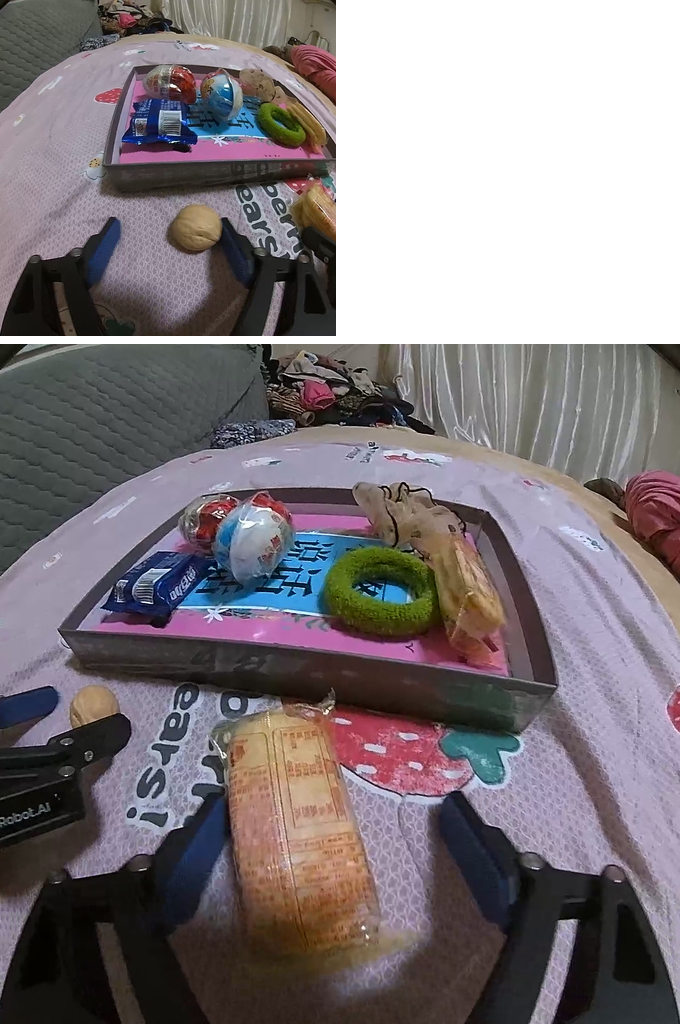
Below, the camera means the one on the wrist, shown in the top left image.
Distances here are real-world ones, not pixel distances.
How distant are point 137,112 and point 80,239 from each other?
0.131 m

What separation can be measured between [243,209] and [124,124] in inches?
5.83

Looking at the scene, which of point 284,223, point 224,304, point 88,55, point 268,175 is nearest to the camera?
point 224,304

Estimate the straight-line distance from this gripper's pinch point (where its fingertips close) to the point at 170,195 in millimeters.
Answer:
20

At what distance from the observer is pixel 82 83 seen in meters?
0.270

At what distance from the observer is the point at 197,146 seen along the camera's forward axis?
6.39 inches

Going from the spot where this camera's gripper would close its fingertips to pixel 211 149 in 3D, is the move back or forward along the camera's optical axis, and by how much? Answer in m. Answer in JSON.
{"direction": "forward", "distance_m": 0.032}

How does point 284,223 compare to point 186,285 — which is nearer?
point 186,285

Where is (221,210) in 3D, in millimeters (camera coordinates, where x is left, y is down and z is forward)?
(-45, 35, 124)

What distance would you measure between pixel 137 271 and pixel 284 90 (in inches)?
15.17

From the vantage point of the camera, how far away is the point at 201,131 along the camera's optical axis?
0.176m

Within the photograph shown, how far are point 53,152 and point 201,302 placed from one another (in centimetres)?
20.6

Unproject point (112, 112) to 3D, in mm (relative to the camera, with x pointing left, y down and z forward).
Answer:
(76, -76, 200)

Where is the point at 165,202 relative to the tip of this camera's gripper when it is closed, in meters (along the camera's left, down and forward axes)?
(0.003, -0.014, 0.000)

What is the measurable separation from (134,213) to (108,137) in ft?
0.222

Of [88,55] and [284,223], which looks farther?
[88,55]

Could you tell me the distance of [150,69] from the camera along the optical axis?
0.827 ft

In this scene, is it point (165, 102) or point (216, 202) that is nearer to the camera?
point (216, 202)

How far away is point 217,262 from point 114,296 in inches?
2.99

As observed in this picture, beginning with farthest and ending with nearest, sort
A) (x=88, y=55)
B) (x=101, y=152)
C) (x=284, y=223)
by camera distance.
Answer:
(x=88, y=55)
(x=101, y=152)
(x=284, y=223)

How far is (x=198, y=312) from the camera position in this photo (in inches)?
2.77

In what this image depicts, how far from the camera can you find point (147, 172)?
0.119m

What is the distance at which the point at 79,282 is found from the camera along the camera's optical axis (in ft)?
0.159

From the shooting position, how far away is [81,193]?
12.5 cm

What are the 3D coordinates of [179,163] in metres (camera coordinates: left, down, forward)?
(-0.008, -0.003, 0.114)

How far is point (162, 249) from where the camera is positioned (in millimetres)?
103

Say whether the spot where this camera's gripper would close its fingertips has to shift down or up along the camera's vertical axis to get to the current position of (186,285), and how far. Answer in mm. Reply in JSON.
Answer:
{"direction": "down", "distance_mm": 35}
